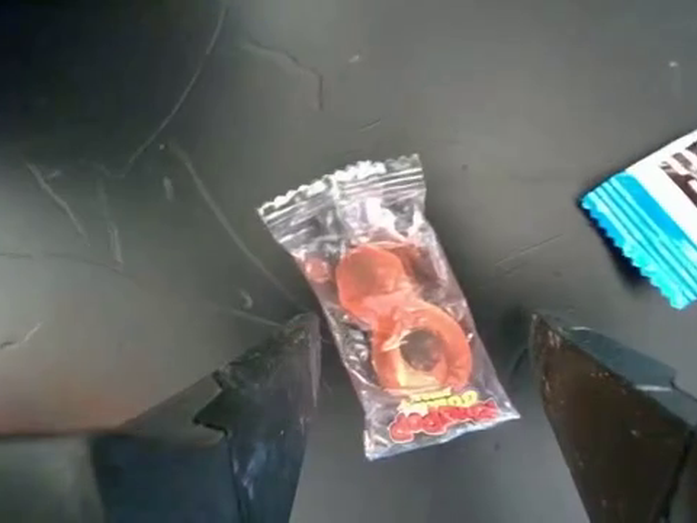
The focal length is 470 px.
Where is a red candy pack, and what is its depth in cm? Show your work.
Location: (353, 230)
Opposite edges: (334, 174), (438, 441)
Size in the image = sqrt((438 - 334)^2 + (441 - 174)^2) = 287 px
Actual size: about 7.2 cm
Distance = focal length * actual size / size in the image = 470 * 7.2 / 287 = 11.8 cm
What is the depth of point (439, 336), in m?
0.116
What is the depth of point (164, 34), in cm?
12.2
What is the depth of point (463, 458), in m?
0.122
